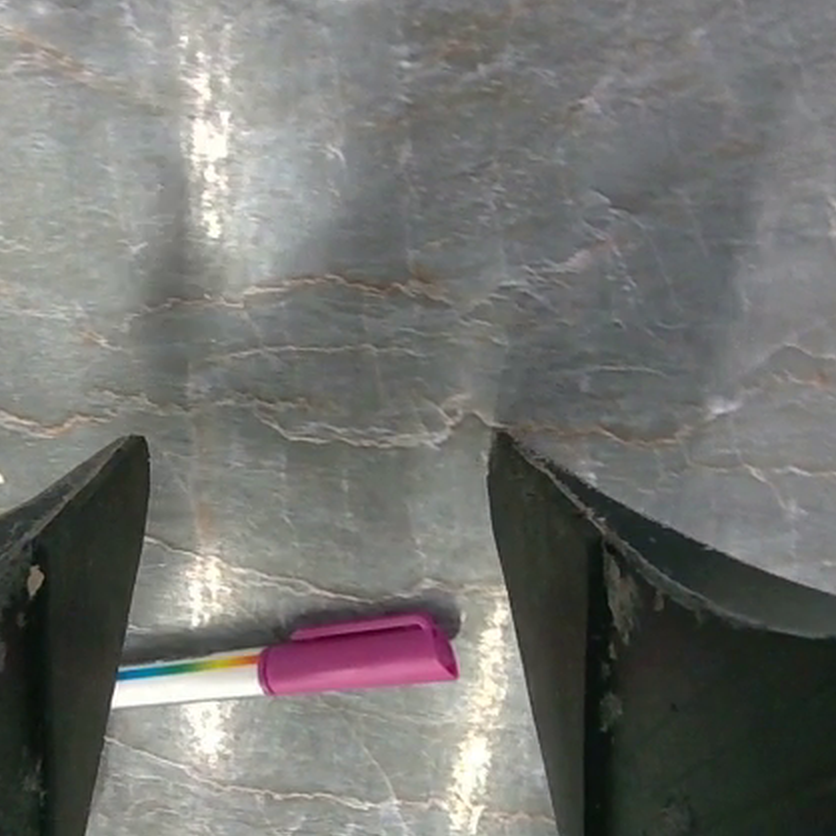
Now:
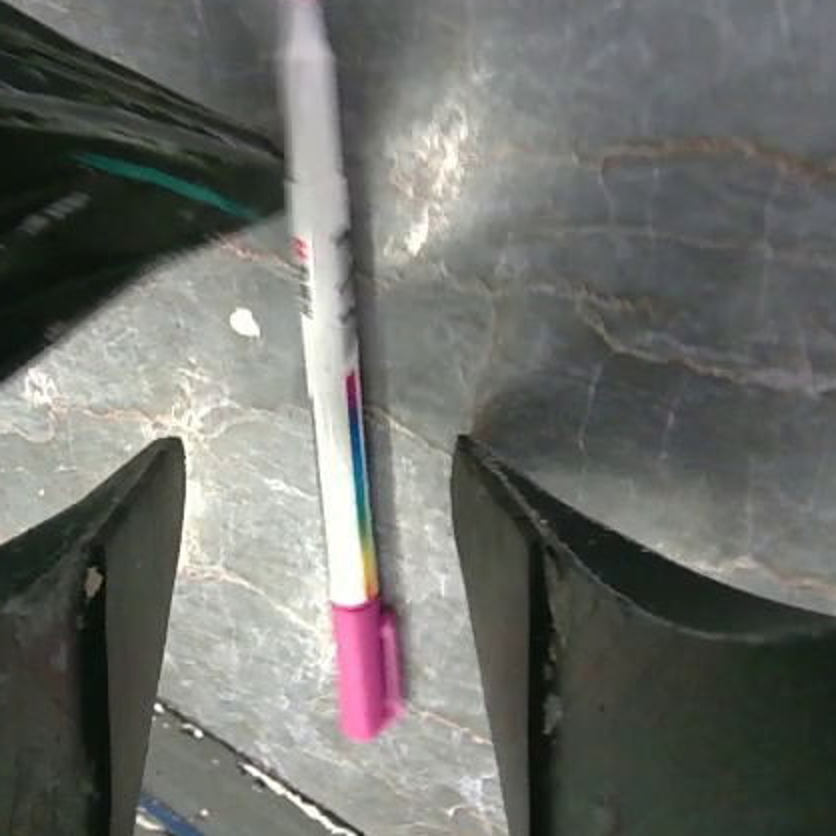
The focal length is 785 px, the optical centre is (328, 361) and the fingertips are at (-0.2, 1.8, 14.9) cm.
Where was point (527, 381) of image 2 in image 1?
[233, 477]
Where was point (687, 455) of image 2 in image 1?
[364, 510]
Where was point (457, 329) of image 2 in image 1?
[167, 446]
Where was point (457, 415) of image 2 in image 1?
[186, 516]
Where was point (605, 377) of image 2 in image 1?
[290, 462]
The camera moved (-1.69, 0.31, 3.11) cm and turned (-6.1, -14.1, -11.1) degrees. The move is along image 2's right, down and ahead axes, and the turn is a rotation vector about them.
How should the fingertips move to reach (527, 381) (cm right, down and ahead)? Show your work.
In image 1: (233, 477)
Lens distortion: small
Without the rotation = (233, 477) rotated by (6.1, 14.1, 11.1) degrees = (414, 391)
Shift in x = 414 - 527 = -113 px
Pixels from centre = 414 - 328 = 86 px
Depth = (focal length * move right - pixels from centre * move ahead) / shift = (785 * (-1.69) - 86 * 3.11) / (-113) = (-1326.65 - 267.46) / (-113) = -1594.11 / (-113) = 14.1 cm
Right of the camera = (x - centre x) * depth / focal length = (527 - 328) * 14.1 / 785 = 3.6 cm
Down from the camera = (y - centre y) * depth / focal length = (381 - 361) * 14.1 / 785 = 0.4 cm
Offset = (right, down, depth) - fingertips = (3.6, 0.4, 14.1) - (-0.2, 1.8, 14.9) = (3.8, -1.4, -0.8) cm
If I closed now, would that point be between the fingertips? maybe
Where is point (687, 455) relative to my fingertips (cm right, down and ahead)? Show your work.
In image 1: (364, 510)
Lens distortion: small
Without the rotation = (364, 510) rotated by (6.1, 14.1, 11.1) degrees = (538, 452)
Shift in x = 538 - 687 = -149 px
Pixels from centre = 538 - 328 = 210 px
Depth = (focal length * move right - pixels from centre * move ahead) / shift = (785 * (-1.69) - 210 * 3.11) / (-149) = (-1326.65 - 653.1) / (-149) = -1979.75 / (-149) = 13.3 cm
Right of the camera = (x - centre x) * depth / focal length = (687 - 328) * 13.3 / 785 = 6.1 cm
Down from the camera = (y - centre y) * depth / focal length = (455 - 361) * 13.3 / 785 = 1.6 cm
Offset = (right, down, depth) - fingertips = (6.1, 1.6, 13.3) - (-0.2, 1.8, 14.9) = (6.3, -0.2, -1.6) cm
If I closed now, would that point be between the fingertips? no
